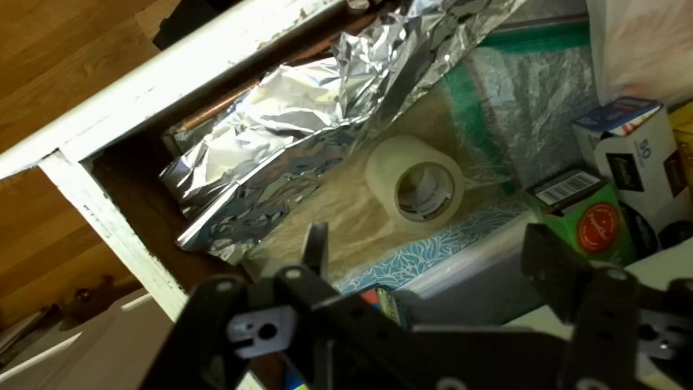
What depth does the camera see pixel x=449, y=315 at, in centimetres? about 35.4 cm
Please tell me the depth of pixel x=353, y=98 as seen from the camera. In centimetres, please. about 26.7 cm
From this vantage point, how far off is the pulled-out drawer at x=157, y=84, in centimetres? about 20.3 cm
